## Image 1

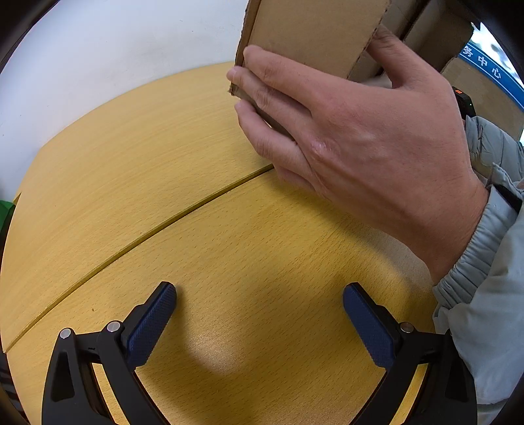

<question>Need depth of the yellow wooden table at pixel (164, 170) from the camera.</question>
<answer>In camera coordinates, the yellow wooden table at pixel (164, 170) has a depth of 18.0 cm.</answer>
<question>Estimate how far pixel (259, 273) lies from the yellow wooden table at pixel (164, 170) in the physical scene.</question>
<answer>From the yellow wooden table at pixel (164, 170) to pixel (259, 273) it is 13.8 cm.</answer>
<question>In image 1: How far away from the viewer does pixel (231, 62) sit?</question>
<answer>The range from the camera to pixel (231, 62) is 68.2 cm.</answer>
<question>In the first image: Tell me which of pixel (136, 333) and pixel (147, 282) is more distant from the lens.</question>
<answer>Measured from the camera, the farther of pixel (136, 333) and pixel (147, 282) is pixel (147, 282).</answer>
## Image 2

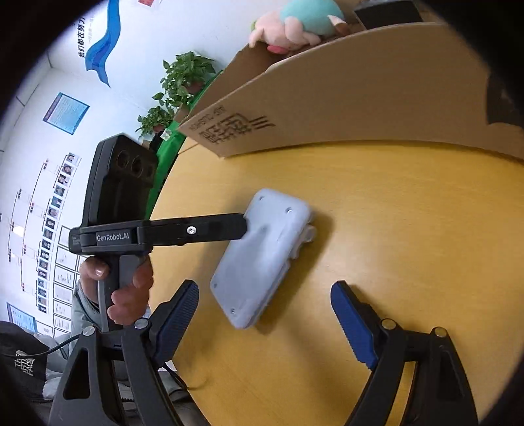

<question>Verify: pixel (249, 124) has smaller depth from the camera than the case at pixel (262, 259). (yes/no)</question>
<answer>no</answer>
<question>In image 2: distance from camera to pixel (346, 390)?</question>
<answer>Looking through the camera, pixel (346, 390) is about 8.3 cm away.</answer>
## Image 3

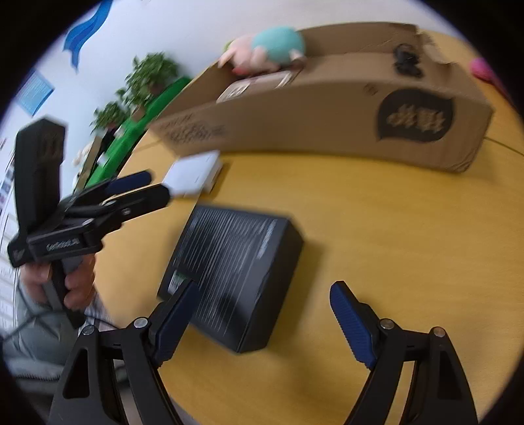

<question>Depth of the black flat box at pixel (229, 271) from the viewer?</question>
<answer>The scene depth at the black flat box at pixel (229, 271) is 13.6 cm.</answer>
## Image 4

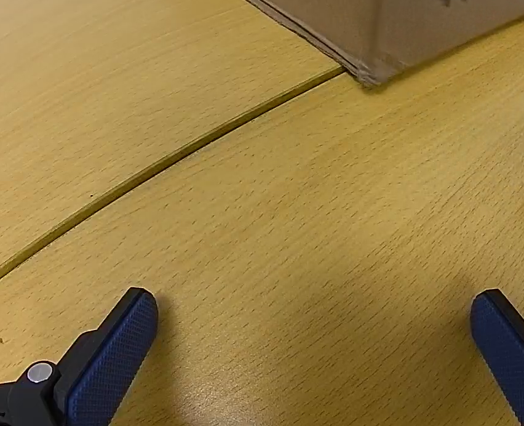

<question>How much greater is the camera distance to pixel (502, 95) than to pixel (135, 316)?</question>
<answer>The extra depth of pixel (502, 95) over pixel (135, 316) is 5.4 cm.</answer>
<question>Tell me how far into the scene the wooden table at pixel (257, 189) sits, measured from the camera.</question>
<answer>From the lens, the wooden table at pixel (257, 189) is about 14.0 cm away.</answer>
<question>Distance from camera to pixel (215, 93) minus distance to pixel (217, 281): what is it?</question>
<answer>How much farther pixel (215, 93) is than pixel (217, 281) from the camera: 4.9 cm.</answer>
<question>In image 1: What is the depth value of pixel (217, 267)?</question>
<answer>The z-distance from the camera to pixel (217, 267) is 12.9 cm.</answer>
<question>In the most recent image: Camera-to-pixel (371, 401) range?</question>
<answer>The estimated depth of pixel (371, 401) from the camera is 9.9 cm.</answer>
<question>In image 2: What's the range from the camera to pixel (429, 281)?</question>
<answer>The z-distance from the camera to pixel (429, 281) is 7.8 cm.</answer>
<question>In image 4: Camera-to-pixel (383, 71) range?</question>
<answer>The range from the camera to pixel (383, 71) is 15.5 cm.</answer>
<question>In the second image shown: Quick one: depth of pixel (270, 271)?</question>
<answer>The estimated depth of pixel (270, 271) from the camera is 13.0 cm.</answer>
